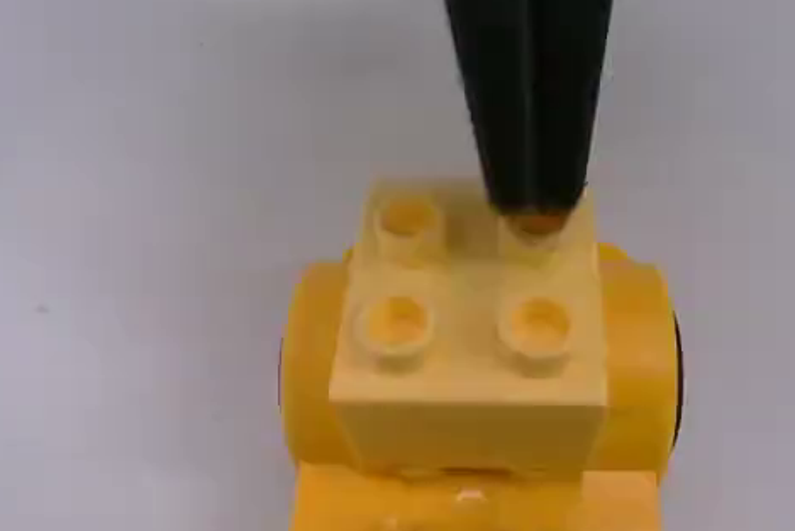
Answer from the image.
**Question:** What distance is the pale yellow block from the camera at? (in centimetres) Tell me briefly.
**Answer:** 8.0 cm from the camera.

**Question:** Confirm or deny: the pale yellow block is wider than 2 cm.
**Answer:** yep

